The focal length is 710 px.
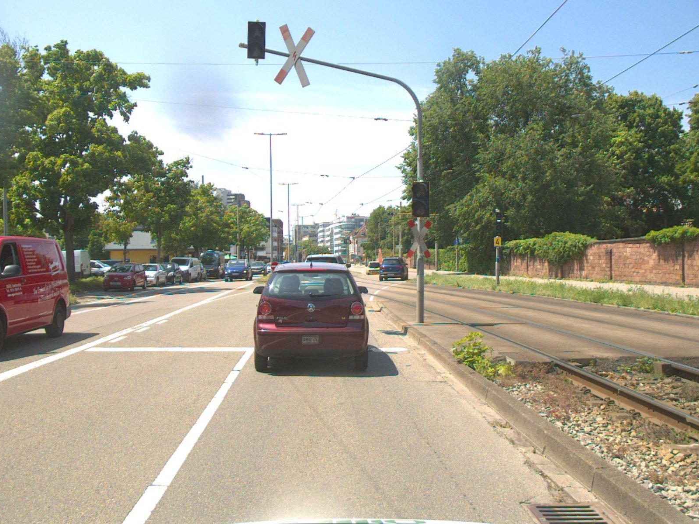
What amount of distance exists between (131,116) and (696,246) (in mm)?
27560

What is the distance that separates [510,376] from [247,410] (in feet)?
11.6

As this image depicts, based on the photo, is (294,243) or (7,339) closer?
(7,339)

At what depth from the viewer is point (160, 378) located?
359 inches

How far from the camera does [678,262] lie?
1126 inches

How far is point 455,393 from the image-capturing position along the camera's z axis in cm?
834

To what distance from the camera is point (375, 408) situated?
748 centimetres

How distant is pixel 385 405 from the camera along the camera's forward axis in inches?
296

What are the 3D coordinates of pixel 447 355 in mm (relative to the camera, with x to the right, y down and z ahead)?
(1473, 1347, 10682)

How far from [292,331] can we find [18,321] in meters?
5.73

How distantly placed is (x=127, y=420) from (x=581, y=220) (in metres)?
56.5

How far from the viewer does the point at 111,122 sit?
38007mm

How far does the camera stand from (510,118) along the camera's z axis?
56187 millimetres

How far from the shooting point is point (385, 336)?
14339 millimetres

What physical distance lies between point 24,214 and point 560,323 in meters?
30.9

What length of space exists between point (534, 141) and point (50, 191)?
34.2 metres

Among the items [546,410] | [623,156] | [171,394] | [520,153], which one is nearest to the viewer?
[546,410]

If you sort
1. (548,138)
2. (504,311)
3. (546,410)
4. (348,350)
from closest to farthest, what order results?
1. (546,410)
2. (348,350)
3. (504,311)
4. (548,138)

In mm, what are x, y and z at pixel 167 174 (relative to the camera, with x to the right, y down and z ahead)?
(-14828, -6824, 56952)

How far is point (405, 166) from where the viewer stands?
65259 millimetres

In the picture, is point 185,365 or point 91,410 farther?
point 185,365

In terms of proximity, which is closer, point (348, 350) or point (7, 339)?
point (348, 350)

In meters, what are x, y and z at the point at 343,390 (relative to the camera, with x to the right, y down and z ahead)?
(-0.07, 1.45, 8.41)
